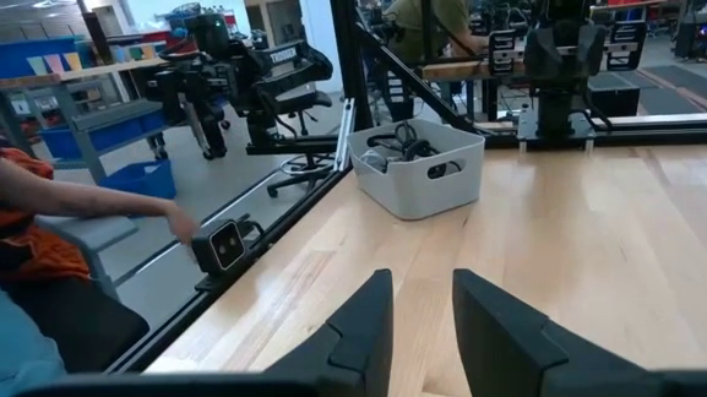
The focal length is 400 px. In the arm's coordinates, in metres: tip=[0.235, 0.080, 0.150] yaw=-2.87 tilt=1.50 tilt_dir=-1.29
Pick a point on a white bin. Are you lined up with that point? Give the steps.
White bin: pixel (412, 195)
Going straight down, the gripper lands: below the picture
Offset right in the picture ≈ -0.001 m
Offset up in the picture ≈ 0.369 m
Picture right, in the arm's axes = (cos(yaw), sin(yaw)) = (cos(-2.87), sin(-2.87)) = (-0.963, -0.268)
Picture up, in the arm's axes = (-sin(yaw), cos(yaw)) = (0.268, -0.963)
Move = offset right * picture right + offset up * picture up = -0.001 * (-0.963, -0.268) + 0.369 * (0.268, -0.963) = (0.100, -0.355) m
Target = tip + move = (0.235, 0.080) + (0.100, -0.355) = (0.335, -0.275) m
Distance to move = sqrt(0.100^2 + (-0.355)^2) = 0.369 m
Lined up (within 0.02 m)? 0.369 >= 0.02, so no
